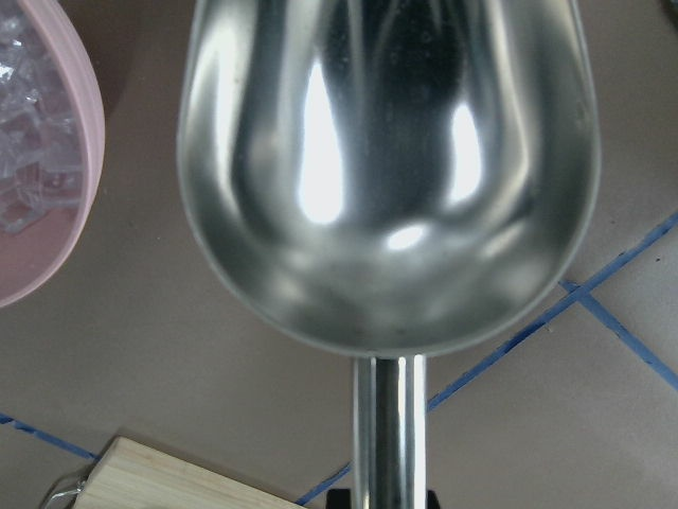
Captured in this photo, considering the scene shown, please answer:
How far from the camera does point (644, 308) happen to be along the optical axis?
0.39 m

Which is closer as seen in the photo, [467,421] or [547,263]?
[547,263]

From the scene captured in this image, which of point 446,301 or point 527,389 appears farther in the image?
point 527,389

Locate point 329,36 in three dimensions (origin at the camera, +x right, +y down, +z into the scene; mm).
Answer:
(-3, -54, 122)

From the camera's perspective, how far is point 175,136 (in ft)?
0.99

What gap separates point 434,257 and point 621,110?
265mm

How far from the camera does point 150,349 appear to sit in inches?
15.12

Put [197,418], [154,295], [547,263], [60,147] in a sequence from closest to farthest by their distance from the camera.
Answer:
[547,263] → [60,147] → [154,295] → [197,418]

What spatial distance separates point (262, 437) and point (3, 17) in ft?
1.20

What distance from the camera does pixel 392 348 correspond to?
105 mm

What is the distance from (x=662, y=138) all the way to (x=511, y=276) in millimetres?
268

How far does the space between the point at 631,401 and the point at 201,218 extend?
465mm

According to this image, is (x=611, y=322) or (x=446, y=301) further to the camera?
(x=611, y=322)

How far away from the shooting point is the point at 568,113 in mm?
153

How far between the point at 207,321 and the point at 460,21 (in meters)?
0.30

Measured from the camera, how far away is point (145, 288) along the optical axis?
35.5 cm

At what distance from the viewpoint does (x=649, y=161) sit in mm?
327

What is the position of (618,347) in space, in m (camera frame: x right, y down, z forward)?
(0.234, 0.079, 0.412)

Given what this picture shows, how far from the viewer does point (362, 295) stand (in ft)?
0.37

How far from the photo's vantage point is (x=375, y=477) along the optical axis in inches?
3.88

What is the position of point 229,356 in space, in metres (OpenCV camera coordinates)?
(-0.089, 0.083, 0.392)

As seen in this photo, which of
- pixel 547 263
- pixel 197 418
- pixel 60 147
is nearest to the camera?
pixel 547 263
